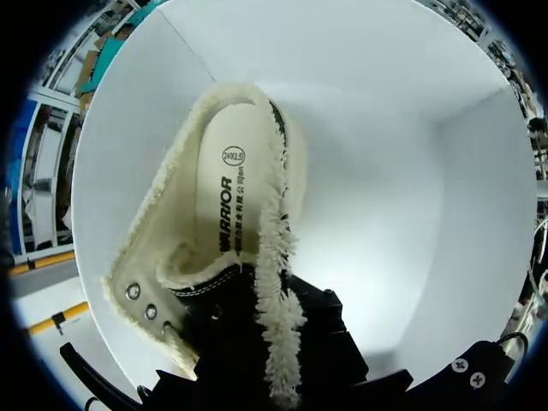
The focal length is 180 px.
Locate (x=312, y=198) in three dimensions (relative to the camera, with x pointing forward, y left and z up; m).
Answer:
(0.169, -0.031, 0.012)

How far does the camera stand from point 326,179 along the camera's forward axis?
166mm

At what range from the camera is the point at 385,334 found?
166 mm

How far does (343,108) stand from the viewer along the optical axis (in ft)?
0.524

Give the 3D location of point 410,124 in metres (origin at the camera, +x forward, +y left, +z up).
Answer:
(0.152, -0.152, 0.100)

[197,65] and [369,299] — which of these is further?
[369,299]

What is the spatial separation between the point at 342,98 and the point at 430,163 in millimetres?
127

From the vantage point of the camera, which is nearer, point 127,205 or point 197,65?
point 197,65

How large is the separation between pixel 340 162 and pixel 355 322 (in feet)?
0.592

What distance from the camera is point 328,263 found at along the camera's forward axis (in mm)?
170

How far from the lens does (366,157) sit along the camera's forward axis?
16.1 centimetres

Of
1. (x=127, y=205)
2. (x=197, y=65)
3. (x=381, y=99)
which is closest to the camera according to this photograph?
(x=197, y=65)

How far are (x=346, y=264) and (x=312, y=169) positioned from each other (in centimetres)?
9.9

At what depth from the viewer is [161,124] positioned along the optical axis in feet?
0.573

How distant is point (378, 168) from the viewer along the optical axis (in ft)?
0.525

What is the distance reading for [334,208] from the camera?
16.7cm

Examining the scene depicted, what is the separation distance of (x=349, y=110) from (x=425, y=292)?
0.781 ft

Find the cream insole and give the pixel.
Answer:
(229,193)
